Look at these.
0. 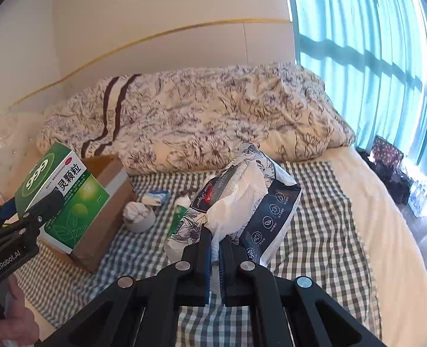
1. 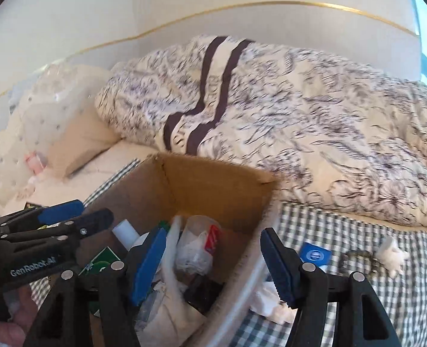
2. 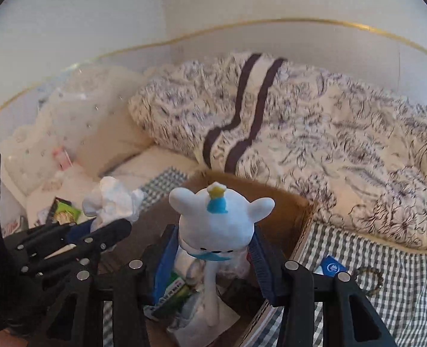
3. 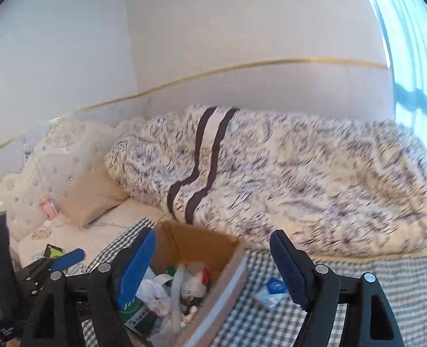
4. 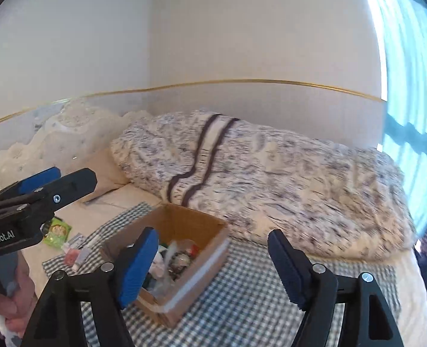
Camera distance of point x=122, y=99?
148.2 centimeters

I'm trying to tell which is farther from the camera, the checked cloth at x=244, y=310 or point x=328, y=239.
point x=328, y=239

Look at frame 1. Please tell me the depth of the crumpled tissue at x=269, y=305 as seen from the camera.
18.6 centimeters

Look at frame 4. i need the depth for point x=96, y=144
122.2 centimeters

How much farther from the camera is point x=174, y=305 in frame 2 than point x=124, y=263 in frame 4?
16.0 centimeters

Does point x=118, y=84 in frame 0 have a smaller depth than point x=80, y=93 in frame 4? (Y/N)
Y

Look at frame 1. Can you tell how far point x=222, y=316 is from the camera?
10.8 centimeters

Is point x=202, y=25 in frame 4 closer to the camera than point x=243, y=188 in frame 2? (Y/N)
N

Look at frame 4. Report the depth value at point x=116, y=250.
40.9 centimeters

